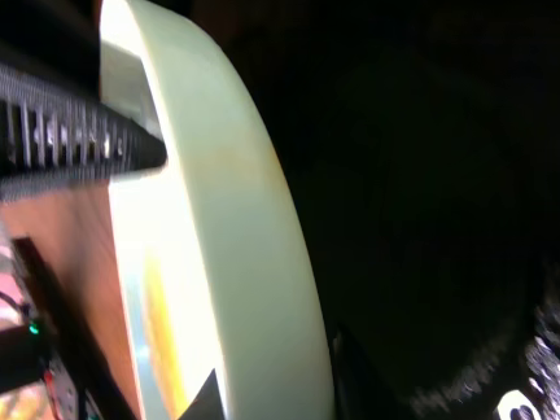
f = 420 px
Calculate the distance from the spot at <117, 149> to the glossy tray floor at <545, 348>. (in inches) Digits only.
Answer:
5.6
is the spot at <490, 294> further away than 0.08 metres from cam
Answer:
yes
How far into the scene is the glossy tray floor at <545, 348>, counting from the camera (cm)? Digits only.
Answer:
10.5
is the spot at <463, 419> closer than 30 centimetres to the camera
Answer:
yes
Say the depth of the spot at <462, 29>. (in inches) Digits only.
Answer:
4.4
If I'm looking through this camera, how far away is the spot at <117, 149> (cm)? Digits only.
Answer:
14.8
